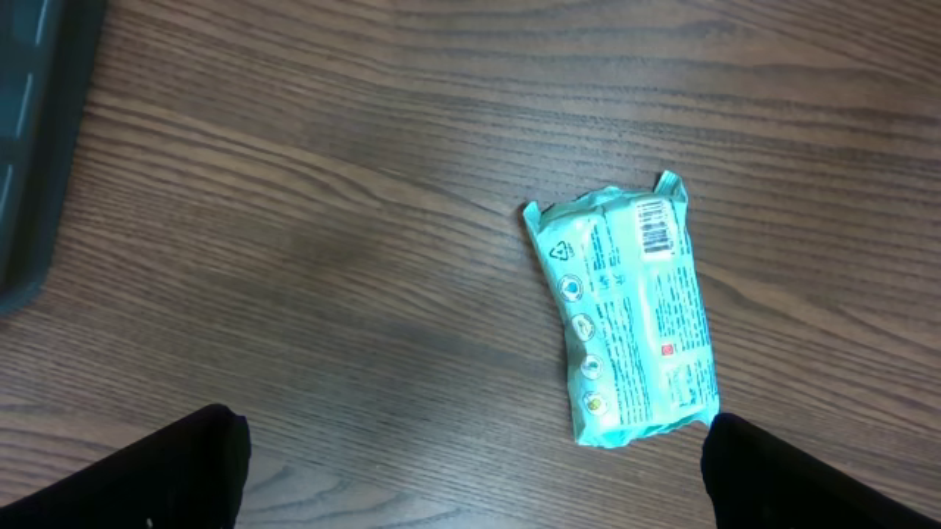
Is the gripper to the left of the teal packet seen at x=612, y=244 in the image? (Y/N)

Y

Along the gripper's forward direction, how far do the fingertips have left to the teal packet, in meters? Just the number.

0.134

How far would my fingertips travel in a straight line to get to the barcode label seen at x=655, y=212, in meters? Just the number.

0.166

